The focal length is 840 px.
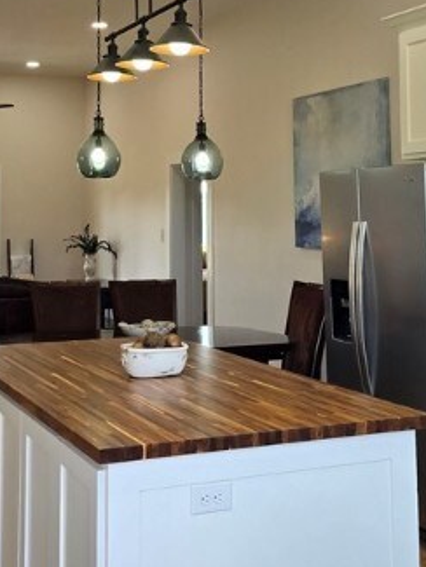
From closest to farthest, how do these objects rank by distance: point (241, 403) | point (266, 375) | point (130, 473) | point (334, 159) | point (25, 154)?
point (130, 473), point (241, 403), point (266, 375), point (334, 159), point (25, 154)

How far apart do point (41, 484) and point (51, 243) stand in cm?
831

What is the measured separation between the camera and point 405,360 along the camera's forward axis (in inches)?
163

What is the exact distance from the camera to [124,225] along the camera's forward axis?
973 cm

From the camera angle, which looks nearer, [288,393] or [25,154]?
[288,393]

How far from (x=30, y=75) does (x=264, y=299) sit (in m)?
5.26

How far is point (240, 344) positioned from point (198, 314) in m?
4.18

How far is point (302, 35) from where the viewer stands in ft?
19.9

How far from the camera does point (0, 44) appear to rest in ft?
27.2

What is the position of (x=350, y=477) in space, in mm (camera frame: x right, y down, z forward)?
(372, 520, 2489)

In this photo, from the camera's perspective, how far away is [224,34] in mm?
7121

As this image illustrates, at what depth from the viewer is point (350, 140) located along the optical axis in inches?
218

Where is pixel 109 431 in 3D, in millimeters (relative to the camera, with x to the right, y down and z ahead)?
(-274, 377, 2275)

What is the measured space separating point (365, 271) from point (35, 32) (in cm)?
479

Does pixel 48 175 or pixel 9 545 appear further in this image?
pixel 48 175

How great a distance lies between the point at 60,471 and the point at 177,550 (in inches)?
16.4

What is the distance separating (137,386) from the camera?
9.71 ft

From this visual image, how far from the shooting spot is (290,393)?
289 cm

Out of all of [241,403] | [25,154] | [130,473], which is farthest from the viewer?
[25,154]

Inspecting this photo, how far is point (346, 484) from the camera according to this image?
2486 millimetres

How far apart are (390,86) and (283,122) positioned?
50.3 inches

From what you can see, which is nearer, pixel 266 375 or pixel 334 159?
pixel 266 375

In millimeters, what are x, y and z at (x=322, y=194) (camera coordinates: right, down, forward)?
(597, -497, 4681)
